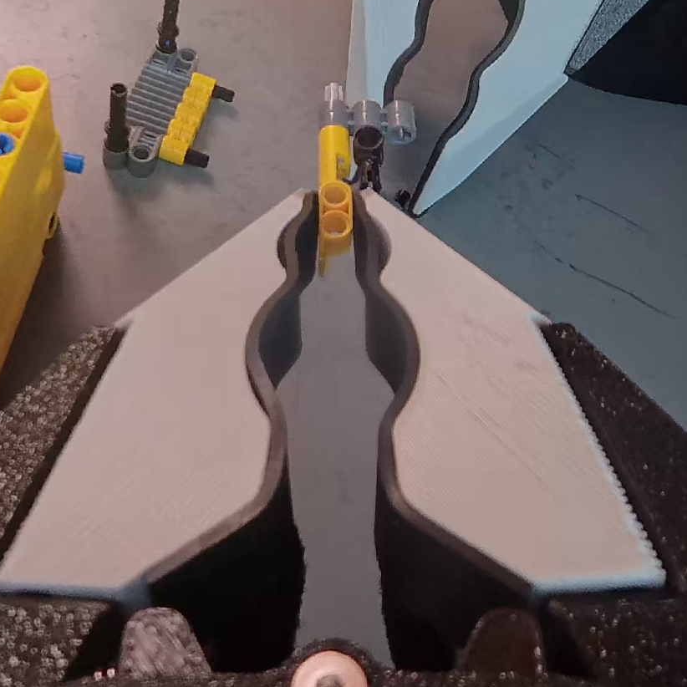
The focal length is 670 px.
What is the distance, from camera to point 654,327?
0.816 feet

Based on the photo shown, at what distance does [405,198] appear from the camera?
0.24m

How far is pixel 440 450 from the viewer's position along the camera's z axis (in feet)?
0.26

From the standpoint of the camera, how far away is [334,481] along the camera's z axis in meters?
0.19

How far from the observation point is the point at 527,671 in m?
0.06

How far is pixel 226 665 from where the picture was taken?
0.532 feet

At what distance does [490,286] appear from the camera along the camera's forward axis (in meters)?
0.10

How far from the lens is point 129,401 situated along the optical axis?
85 mm

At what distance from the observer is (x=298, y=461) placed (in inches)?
7.40
